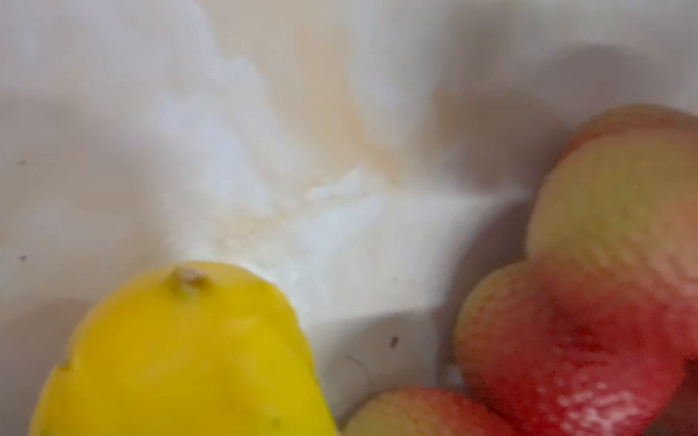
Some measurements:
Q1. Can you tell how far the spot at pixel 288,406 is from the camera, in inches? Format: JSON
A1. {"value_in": 3.0}

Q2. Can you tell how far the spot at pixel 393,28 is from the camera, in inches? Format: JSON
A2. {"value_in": 4.8}

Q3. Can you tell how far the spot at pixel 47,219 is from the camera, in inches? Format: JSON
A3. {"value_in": 3.5}

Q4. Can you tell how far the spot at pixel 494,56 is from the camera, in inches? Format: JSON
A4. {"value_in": 5.5}

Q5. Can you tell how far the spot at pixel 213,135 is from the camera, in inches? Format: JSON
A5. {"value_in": 4.1}

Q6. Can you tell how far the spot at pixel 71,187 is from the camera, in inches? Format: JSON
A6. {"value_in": 3.5}

